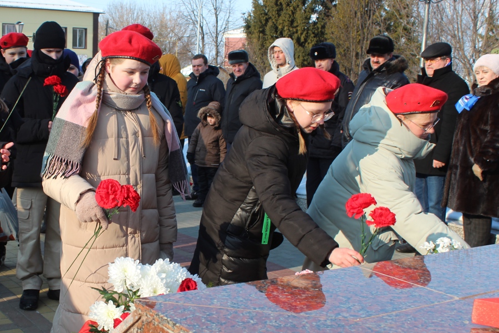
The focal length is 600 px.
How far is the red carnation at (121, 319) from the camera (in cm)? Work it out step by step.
Edge pixels: (113, 327), (129, 312)
Physical size ≈ 6.8 cm
Size in pixels = √((129 - 113)² + (327 - 312)²) = 22 px
Distance from the camera = focal length × physical size / size in pixels = 600 × 6.8 / 22 = 185.5 cm
